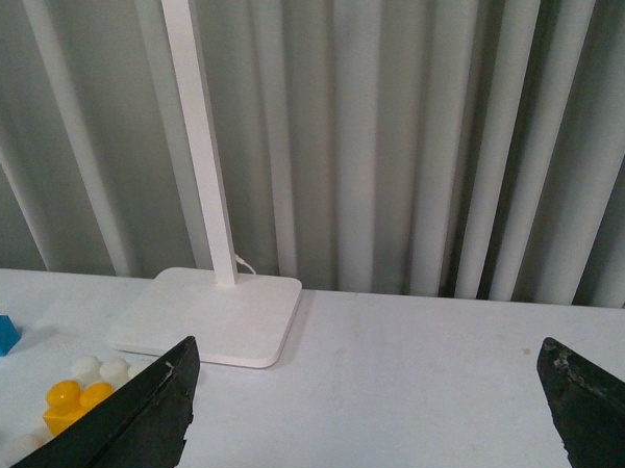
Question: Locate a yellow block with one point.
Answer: x=75, y=400

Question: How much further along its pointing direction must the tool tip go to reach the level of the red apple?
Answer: The camera can't see the red apple from here.

